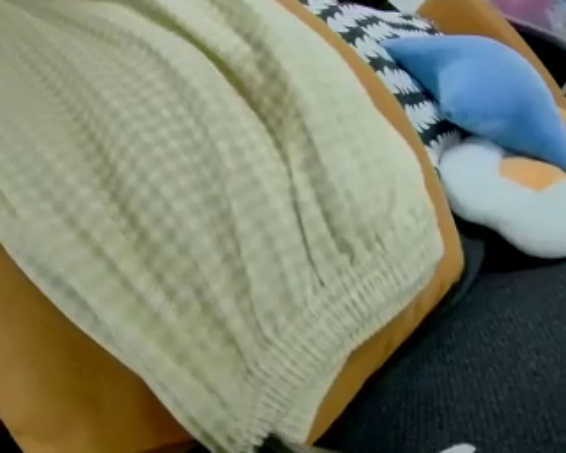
I need the actual distance from the spot at pixel (x=487, y=347) to the spot at pixel (x=397, y=287), not the on-screen one. I need it in centimetres. 16.7 cm
Determine whether the spot at pixel (x=457, y=448) is located at a distance greater than 5 cm from the camera. (yes/no) Yes
What's the as-the-crow-flies distance from the spot at pixel (x=397, y=393) to the spot at pixel (x=66, y=434)? I need it in centimetres. 23.5 cm
Give the depth of the spot at pixel (x=397, y=393) relative to the camera. I need it in centimetres. 18.9 cm
How far away does the spot at pixel (x=66, y=434) sit from the point where this was shot? I need it in centimetres. 6.5 cm
distance the spot at pixel (x=448, y=342) and the spot at pixel (x=425, y=379)
I need it in centimetres. 5.3 cm
